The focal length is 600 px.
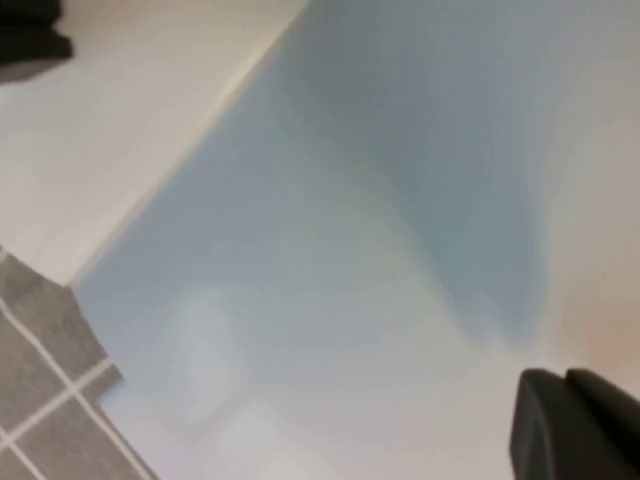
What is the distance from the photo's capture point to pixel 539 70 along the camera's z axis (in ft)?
0.430

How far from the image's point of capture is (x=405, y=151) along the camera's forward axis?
14.6 centimetres

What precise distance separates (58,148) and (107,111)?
0.021m

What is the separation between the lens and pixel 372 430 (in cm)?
16.8

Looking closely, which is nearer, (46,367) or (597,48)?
(597,48)

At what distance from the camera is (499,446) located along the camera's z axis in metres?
0.160

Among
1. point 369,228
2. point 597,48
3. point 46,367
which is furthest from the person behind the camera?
point 46,367

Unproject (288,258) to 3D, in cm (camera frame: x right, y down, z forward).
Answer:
(-0.8, 0.1, 16.3)

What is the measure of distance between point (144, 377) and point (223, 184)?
0.215 feet

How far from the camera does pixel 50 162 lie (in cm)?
18.4

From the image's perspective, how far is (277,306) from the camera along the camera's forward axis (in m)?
0.167

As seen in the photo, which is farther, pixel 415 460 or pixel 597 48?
pixel 415 460

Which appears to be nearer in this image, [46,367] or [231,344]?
[231,344]

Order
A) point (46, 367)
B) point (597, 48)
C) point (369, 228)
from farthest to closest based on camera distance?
1. point (46, 367)
2. point (369, 228)
3. point (597, 48)

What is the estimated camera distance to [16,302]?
8.10 inches

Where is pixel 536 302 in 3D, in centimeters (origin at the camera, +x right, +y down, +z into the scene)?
(5.2, 1.2, 14.5)

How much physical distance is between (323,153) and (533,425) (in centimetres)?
8.3

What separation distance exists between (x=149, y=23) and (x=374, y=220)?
0.079m

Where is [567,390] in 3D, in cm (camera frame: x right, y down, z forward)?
(4.3, 2.4, 10.5)

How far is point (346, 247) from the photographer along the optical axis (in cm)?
15.7

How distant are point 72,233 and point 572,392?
148 mm

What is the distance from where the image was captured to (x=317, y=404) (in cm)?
17.1

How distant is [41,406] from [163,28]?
0.457 feet
